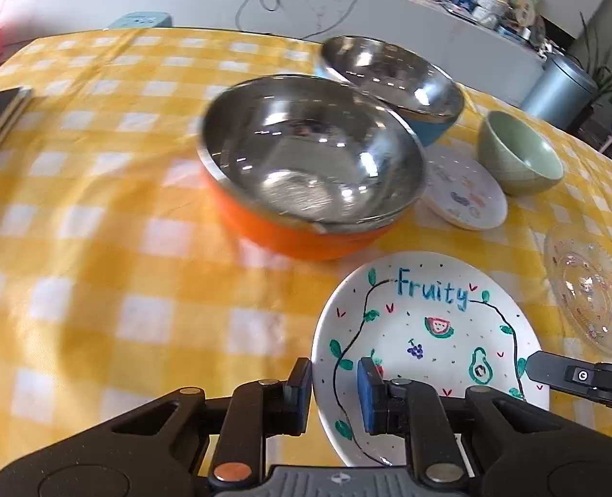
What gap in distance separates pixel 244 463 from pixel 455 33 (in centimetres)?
166.0

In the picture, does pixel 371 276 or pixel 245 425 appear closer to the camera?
pixel 245 425

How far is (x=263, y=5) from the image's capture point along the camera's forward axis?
3.908ft

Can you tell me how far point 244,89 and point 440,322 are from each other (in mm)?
193

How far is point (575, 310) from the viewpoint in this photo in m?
0.275

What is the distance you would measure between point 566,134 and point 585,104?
1115 millimetres

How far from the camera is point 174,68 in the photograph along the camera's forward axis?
13.59 inches

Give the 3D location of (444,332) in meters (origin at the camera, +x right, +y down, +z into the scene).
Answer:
(0.081, 0.048, 0.196)

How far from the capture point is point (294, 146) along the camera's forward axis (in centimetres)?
23.5

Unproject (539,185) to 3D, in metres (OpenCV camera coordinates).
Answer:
(0.225, -0.067, 0.297)

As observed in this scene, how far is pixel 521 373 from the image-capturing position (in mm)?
177

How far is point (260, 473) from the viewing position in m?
0.058

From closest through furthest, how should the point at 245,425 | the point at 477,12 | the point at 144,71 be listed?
the point at 245,425 → the point at 144,71 → the point at 477,12

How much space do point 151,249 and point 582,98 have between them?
5.718 feet

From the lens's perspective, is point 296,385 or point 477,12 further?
point 477,12

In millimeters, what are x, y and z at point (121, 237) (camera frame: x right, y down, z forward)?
(-123, -9, 219)

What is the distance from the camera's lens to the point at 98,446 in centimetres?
5.9

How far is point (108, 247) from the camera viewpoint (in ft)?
0.698

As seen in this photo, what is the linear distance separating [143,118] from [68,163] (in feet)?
0.261

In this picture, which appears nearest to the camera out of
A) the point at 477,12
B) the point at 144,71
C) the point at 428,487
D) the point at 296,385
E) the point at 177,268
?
the point at 428,487

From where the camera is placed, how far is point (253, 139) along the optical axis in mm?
228

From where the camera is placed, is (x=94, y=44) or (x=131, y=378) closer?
(x=131, y=378)

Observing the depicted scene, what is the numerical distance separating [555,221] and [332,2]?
4.206ft
